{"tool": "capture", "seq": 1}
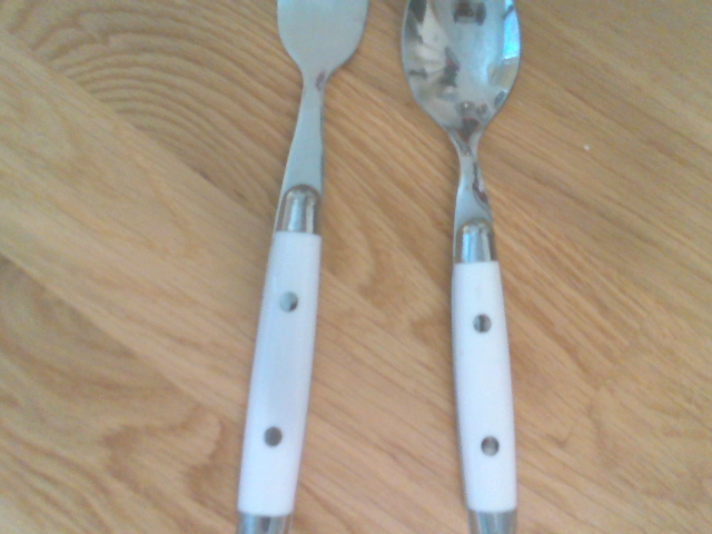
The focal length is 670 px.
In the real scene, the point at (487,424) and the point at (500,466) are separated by 12mm, point to point.
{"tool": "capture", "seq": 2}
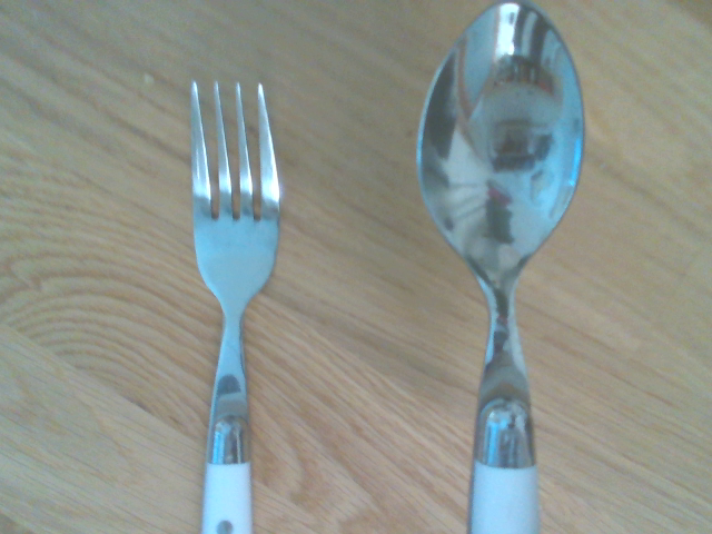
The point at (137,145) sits 217mm from the camera.
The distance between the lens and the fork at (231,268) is 216mm.
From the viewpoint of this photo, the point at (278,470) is 220mm away.
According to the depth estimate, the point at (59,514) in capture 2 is 219mm from the camera.
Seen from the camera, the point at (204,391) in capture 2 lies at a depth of 220mm.
